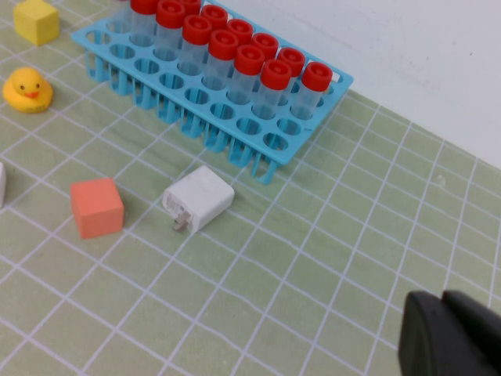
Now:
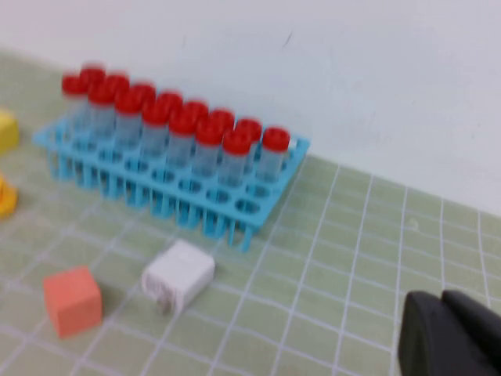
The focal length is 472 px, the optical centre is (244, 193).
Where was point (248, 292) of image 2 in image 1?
[261, 225]
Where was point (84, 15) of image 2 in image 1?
out of view
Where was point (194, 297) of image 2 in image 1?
[210, 221]
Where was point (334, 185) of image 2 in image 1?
[369, 127]
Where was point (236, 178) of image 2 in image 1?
[270, 111]
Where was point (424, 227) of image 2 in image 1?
[451, 186]
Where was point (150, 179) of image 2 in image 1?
[183, 98]
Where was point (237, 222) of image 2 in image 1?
[263, 155]
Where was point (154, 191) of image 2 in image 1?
[186, 110]
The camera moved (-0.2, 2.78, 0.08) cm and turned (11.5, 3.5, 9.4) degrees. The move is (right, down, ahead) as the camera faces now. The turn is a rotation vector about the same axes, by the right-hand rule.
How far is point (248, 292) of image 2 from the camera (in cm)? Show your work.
In image 1: (261, 225)
Lens distortion: small
With the camera's turn undone = (261, 225) rotated by (-11.5, -3.5, -9.4) degrees = (245, 321)
Parallax in y = 321 − 292 = 29 px
Pixels from centre = 321 − 193 = 128 px
Depth = (focal length × move down − pixels from centre × move ahead) ÷ parallax = (472 × 2.78 − 128 × 0.08) ÷ 29 = (1312.16 − 10.24) ÷ 29 = 1301.92 ÷ 29 = 44.9 cm
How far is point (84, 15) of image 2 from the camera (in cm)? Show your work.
In image 1: out of view, so can't triangulate
Depth by eye ≈ 68.9 cm
